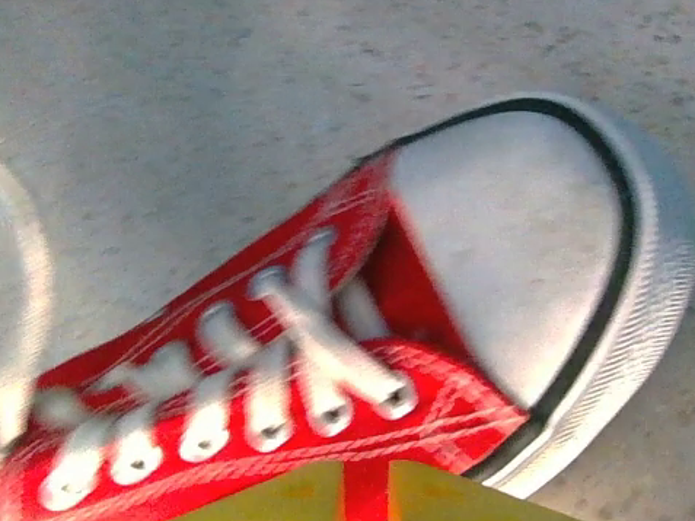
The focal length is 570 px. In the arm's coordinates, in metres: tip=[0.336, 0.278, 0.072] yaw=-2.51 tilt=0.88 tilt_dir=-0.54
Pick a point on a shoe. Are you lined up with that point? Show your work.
Shoe: at (458, 314)
Spot straight below the gripper: (469, 484)
Error right in the picture: about 0.011 m
Error up in the picture: about 0.033 m
Picture right, in the arm's axes = (cos(yaw), sin(yaw)) = (cos(-2.51), sin(-2.51)) = (-0.807, -0.590)
Picture up, in the arm's axes = (-sin(yaw), cos(yaw)) = (0.590, -0.807)
Move = error right * picture right + error up * picture up = 0.011 * (-0.807, -0.590) + 0.033 * (0.590, -0.807) = (0.011, -0.033) m
Goal = tip + move = (0.336, 0.278) + (0.011, -0.033) = (0.347, 0.245) m
Distance to move = sqrt(0.011^2 + (-0.033)^2) = 0.035 m
Lined up (within 0.02 m)? 0.035 >= 0.02, so no
